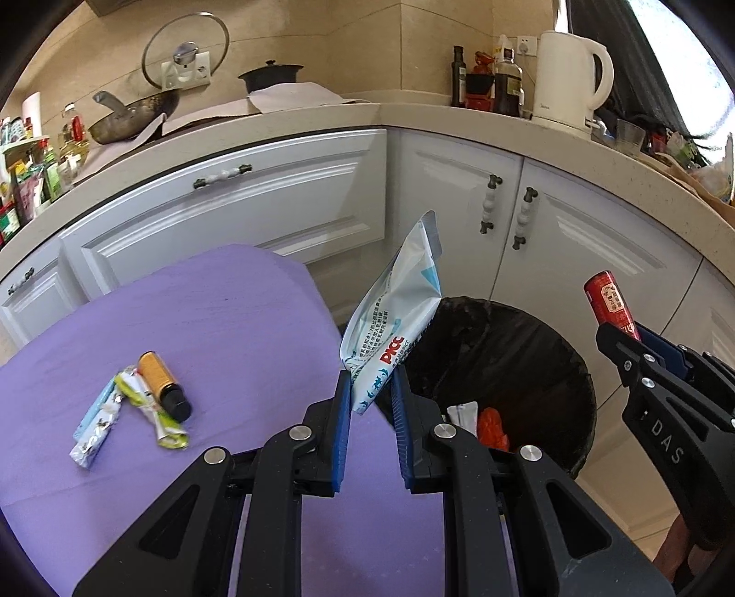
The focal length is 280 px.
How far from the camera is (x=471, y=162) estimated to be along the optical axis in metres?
0.469

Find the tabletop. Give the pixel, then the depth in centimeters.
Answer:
[220,322], 24.0 centimeters

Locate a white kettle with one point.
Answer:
[569, 78]

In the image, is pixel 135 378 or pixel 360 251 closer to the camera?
pixel 135 378

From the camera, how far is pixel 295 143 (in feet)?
1.615

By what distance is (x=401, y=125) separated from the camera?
0.547m

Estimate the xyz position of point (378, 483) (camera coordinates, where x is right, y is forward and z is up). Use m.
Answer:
(0.004, 0.137, -0.099)

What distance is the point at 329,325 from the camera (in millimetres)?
245

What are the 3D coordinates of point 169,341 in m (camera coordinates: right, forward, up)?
(-0.194, 0.219, -0.032)

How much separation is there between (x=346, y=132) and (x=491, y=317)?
491mm

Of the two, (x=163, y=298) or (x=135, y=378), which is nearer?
(x=135, y=378)

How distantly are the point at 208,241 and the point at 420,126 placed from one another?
1.670ft

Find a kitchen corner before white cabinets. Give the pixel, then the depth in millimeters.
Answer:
[257,207], 530 millimeters

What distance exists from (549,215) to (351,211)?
0.459 metres

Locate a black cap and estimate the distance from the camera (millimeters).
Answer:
(176, 403), 156 millimeters

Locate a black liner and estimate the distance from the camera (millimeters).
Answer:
(542,363), 327 millimeters

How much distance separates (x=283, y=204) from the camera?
0.561 meters

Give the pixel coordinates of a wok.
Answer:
(133, 117)

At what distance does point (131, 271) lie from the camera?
0.423m

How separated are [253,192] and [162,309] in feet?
1.143

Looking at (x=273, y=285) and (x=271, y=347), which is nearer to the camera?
(x=271, y=347)

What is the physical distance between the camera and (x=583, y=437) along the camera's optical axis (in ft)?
0.706

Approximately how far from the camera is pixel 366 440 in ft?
0.521
